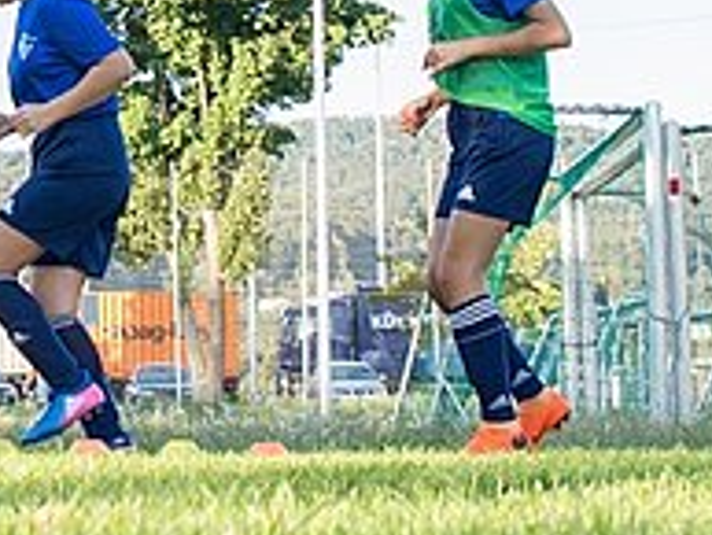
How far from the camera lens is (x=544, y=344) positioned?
20621mm

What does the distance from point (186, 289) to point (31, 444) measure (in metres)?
25.3

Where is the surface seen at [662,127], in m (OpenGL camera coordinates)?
(1.84, 0.87, -16.20)

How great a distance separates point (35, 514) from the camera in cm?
360

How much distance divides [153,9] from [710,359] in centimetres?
1080

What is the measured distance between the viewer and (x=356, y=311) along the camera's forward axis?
71659mm

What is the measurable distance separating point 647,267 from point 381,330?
5370 centimetres

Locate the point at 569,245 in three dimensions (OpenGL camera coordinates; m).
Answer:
(1.52, 0.16, -19.09)

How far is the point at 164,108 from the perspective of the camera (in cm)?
3091

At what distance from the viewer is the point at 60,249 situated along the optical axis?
813cm

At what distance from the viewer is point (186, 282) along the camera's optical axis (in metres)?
33.4

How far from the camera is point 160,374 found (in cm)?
6808

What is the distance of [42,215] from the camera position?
7906mm

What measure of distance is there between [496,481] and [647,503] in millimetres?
862

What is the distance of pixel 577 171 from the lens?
670 inches

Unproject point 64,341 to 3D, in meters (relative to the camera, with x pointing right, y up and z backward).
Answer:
(-0.95, -0.25, -8.24)
